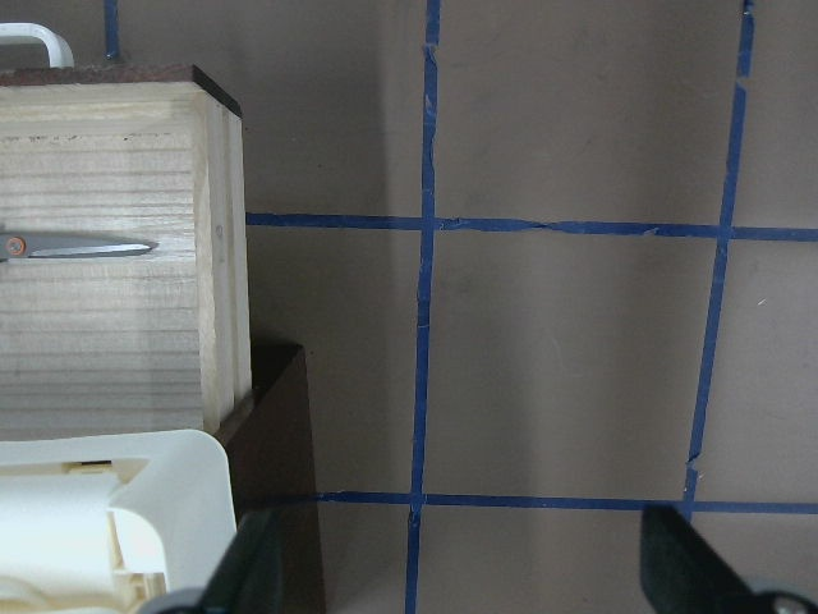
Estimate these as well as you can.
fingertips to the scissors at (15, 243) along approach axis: 8.2 inches.
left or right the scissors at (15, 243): Left.
